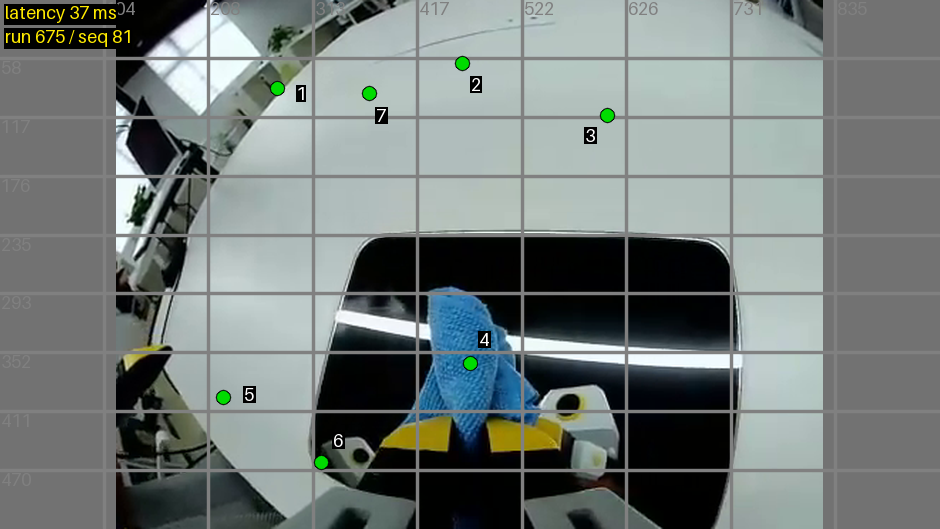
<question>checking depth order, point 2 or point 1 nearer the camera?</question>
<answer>Point 2</answer>
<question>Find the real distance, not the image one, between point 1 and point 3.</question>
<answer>Approx. 536.9 cm</answer>
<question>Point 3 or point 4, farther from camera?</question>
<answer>Point 3</answer>
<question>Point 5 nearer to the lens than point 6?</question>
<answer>No</answer>
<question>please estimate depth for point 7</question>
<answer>Approx. 34.8 cm</answer>
